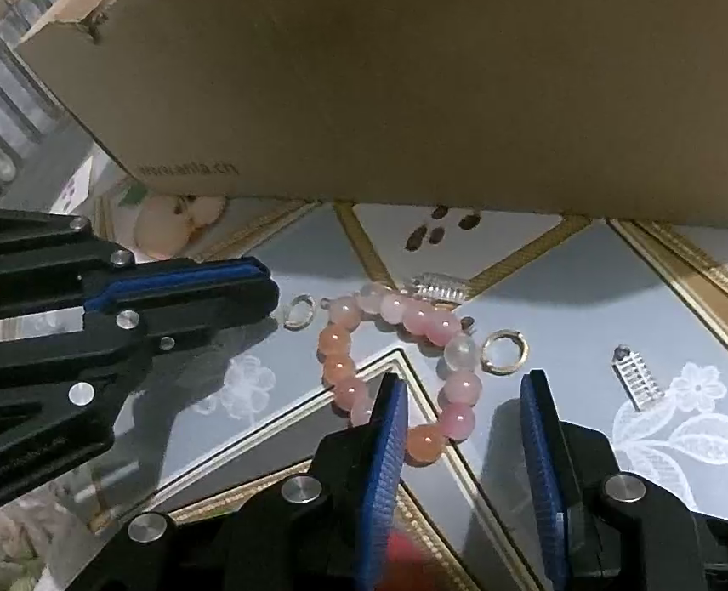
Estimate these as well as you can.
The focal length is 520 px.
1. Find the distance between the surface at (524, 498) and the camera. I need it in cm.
12.1 centimetres
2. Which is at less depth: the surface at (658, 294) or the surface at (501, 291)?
The surface at (658, 294)
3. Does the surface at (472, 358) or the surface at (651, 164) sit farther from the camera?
The surface at (472, 358)
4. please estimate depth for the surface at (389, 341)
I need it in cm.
16.2 centimetres
